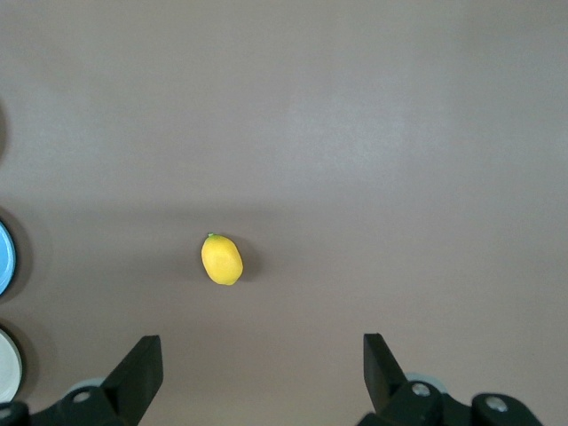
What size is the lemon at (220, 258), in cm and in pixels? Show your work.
True size ≈ 9.0 cm
Endpoints: (211, 234), (231, 284)
Size in pixels = √((231 − 211)² + (284 − 234)²) = 54 px
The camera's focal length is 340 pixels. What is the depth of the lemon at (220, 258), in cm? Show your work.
Distance from the camera = focal length × true size / size in pixels = 340 × 9.0 / 54 = 56.7 cm
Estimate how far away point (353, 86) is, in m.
0.57
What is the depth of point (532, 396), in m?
0.64
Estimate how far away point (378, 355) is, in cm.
12.8
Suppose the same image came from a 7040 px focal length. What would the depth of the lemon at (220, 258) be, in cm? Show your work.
Distance from the camera = focal length × true size / size in pixels = 7040 × 9.0 / 54 = 1173.3 cm
